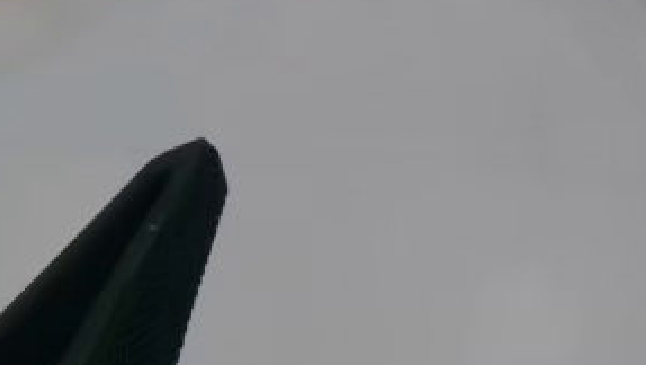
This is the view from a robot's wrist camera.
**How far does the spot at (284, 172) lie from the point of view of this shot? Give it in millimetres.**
333 millimetres.

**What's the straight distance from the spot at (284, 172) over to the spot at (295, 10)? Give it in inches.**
5.3 inches.

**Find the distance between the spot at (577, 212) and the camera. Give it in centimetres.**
30.8 centimetres.

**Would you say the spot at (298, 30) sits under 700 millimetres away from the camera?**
Yes.

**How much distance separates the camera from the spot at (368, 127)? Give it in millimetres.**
354 millimetres.

